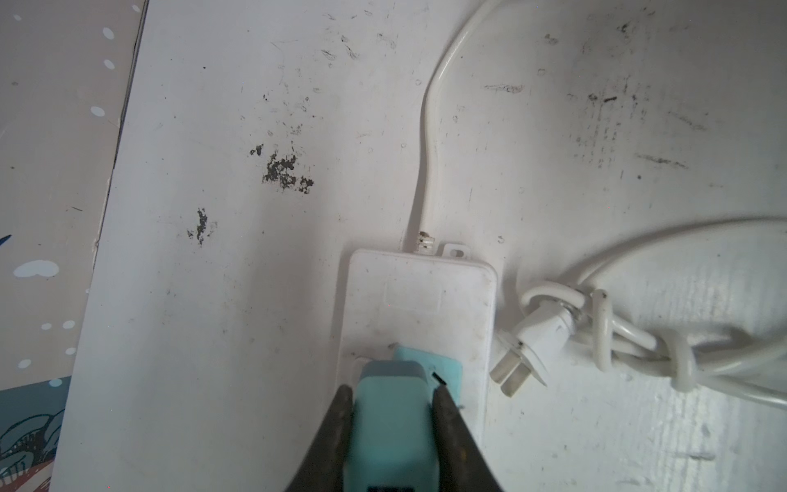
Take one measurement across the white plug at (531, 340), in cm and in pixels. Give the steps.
Physical size ≈ 5.3 cm
Opposite edges: (505, 394), (551, 300)
Apparent size = √((551 − 505)² + (394 − 300)²) = 105 px
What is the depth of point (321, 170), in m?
0.201
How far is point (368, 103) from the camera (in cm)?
19.2
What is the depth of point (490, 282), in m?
0.129
